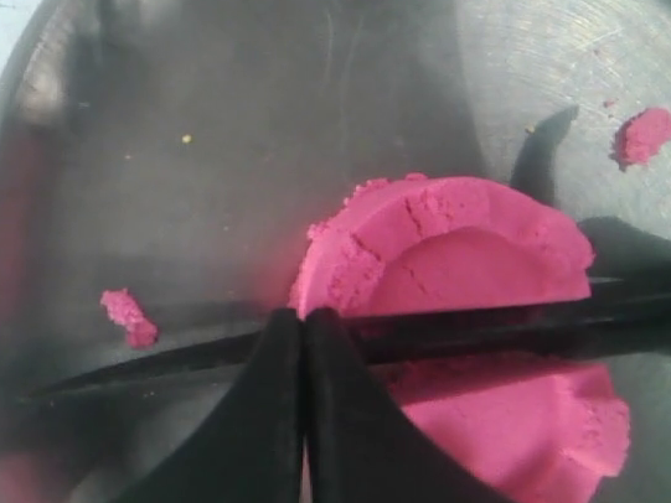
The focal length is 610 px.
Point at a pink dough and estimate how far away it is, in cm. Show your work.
Position in the image: (124, 311)
Endpoints: (107, 290), (149, 344)
Apparent span = √((149 - 107)² + (344 - 290)²) = 68 px
Physical span ≈ 1.5 cm
Depth = focal length × physical span / apparent span = 610 × 1.5 / 68 = 13.5 cm
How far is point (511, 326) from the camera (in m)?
0.14
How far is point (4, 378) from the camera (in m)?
0.12
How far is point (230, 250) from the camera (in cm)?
14.4
